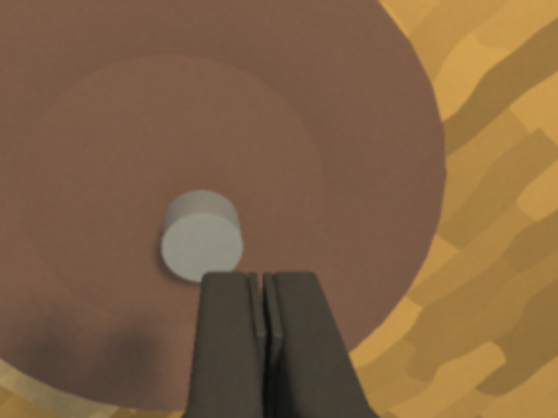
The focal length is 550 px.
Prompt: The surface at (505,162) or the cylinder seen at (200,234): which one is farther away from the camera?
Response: The surface at (505,162)

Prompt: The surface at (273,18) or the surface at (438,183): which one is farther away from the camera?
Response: The surface at (438,183)

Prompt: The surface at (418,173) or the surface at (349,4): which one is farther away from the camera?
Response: The surface at (418,173)

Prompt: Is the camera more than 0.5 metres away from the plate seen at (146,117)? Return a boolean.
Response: False

